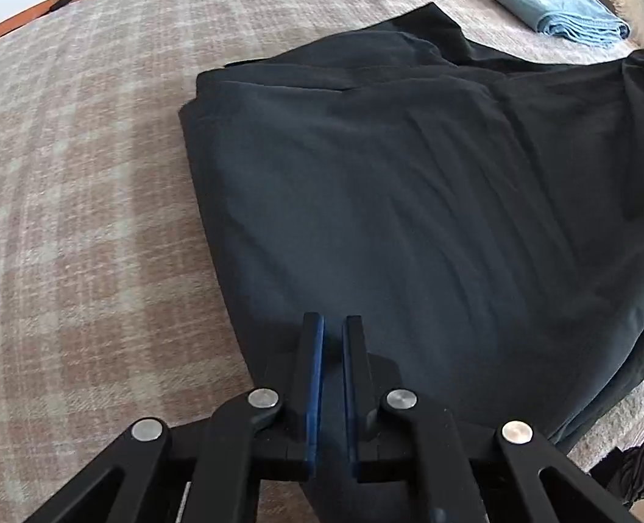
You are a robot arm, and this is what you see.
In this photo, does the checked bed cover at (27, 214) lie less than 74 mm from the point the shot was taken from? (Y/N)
N
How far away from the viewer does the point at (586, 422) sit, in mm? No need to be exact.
129 mm
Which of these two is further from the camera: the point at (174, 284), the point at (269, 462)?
The point at (174, 284)
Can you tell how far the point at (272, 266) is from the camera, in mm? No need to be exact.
139 mm
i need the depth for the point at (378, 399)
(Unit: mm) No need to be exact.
79 mm
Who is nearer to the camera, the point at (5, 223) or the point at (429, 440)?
The point at (429, 440)
